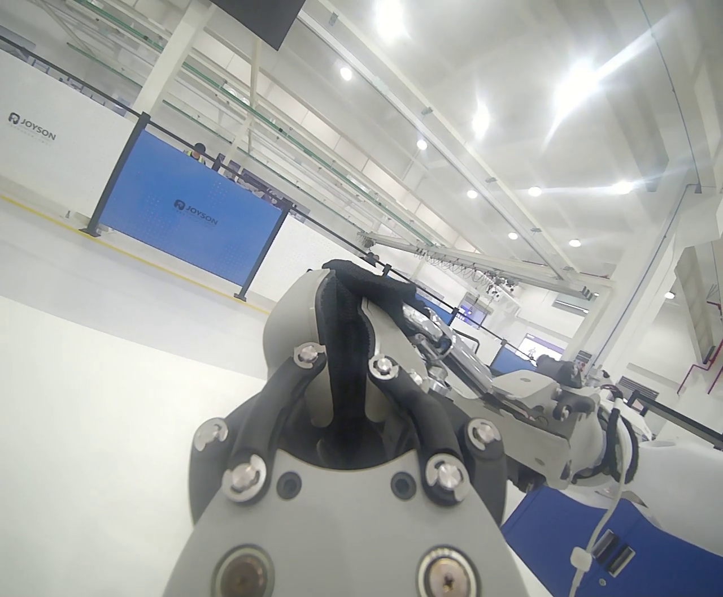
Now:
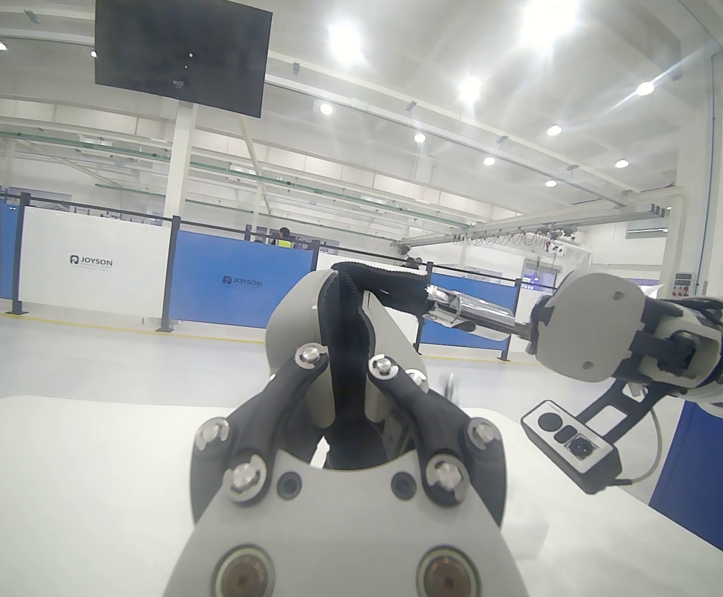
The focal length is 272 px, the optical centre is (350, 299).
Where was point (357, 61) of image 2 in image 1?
[395, 43]
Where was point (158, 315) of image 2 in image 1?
[88, 214]
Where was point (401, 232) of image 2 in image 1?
[371, 226]
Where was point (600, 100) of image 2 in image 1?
[582, 182]
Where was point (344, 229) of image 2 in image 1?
[319, 201]
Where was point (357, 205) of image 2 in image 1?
[340, 182]
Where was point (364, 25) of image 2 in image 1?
[415, 11]
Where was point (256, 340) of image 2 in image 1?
[191, 278]
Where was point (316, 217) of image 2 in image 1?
[295, 177]
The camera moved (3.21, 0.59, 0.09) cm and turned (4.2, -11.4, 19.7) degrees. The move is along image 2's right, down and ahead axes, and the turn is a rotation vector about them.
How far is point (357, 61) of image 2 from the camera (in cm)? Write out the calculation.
In image 1: (395, 43)
Lens distortion: too large to triangulate
Estimated depth ≈ 345.1 cm
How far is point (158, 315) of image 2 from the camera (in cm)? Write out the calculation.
In image 1: (88, 214)
Lens distortion: too large to triangulate
Estimated depth ≈ 281.9 cm
